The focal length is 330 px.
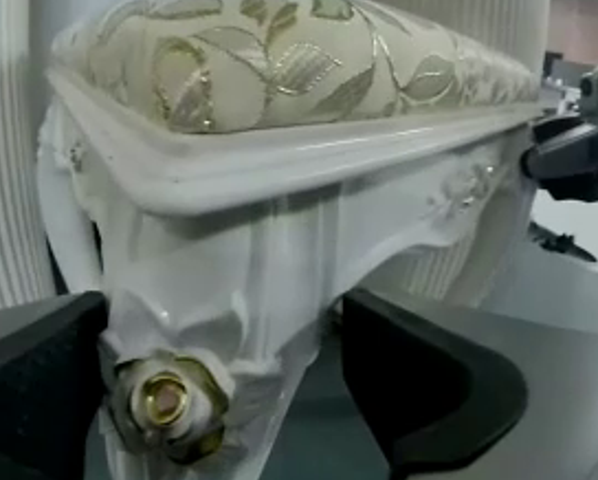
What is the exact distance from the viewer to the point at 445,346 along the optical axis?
0.077 meters

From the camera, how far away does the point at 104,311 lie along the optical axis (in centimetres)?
9.2

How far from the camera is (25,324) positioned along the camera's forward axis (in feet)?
0.227

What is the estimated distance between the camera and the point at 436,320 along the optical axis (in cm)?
9.0

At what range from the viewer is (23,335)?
64mm

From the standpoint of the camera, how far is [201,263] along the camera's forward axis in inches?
3.56

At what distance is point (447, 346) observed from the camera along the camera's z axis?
0.077 meters
